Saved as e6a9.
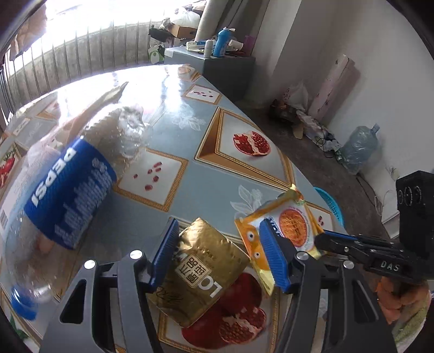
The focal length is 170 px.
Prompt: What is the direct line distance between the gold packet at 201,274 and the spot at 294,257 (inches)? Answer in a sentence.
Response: It's about 2.4 inches.

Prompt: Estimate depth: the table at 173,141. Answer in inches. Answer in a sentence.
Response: The table at 173,141 sits about 7.9 inches away.

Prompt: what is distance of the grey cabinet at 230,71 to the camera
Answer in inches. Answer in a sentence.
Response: I'd say 34.6 inches.

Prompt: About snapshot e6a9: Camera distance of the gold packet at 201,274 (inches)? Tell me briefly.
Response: About 3.9 inches.

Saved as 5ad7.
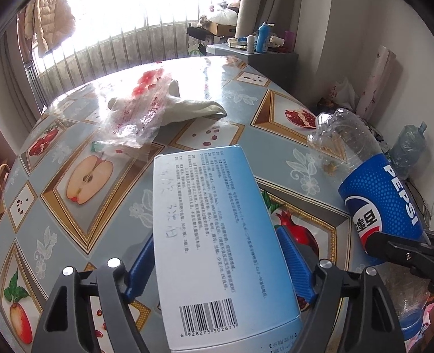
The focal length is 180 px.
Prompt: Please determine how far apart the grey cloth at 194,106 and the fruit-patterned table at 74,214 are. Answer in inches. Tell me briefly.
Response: Roughly 7.1 inches.

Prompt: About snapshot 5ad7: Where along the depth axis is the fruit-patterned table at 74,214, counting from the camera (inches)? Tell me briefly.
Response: Around 5.0 inches.

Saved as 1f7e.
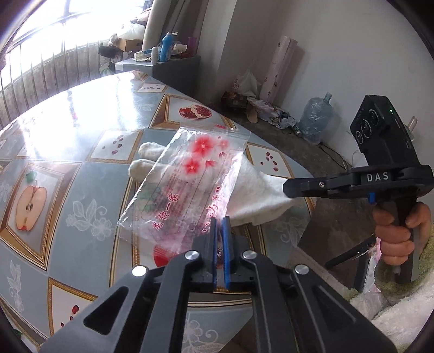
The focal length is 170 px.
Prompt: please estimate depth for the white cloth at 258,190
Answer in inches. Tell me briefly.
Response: Close to 5.9 inches.

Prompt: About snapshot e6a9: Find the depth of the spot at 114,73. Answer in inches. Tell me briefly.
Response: About 11.7 inches from the camera.

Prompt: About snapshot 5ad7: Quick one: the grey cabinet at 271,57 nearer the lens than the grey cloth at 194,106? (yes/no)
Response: no

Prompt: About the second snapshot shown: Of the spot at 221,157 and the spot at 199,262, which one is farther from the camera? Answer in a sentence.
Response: The spot at 221,157 is further.

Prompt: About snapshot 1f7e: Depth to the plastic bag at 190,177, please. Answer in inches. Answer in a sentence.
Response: I'd say 5.6 inches.

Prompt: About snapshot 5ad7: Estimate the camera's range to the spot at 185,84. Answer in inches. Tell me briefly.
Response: 11.2 inches from the camera.

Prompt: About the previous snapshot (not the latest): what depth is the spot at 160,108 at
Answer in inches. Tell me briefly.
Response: Roughly 6.9 inches from the viewpoint.

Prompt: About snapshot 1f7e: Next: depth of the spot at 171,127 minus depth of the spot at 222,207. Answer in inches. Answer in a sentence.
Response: Depth difference is 3.7 inches.

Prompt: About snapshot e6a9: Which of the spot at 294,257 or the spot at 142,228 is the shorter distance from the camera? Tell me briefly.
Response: Looks like the spot at 294,257.

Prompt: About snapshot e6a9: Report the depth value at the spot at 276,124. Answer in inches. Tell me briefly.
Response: 45.3 inches, roughly.

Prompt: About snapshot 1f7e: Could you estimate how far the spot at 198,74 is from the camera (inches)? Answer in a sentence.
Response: I'd say 45.7 inches.

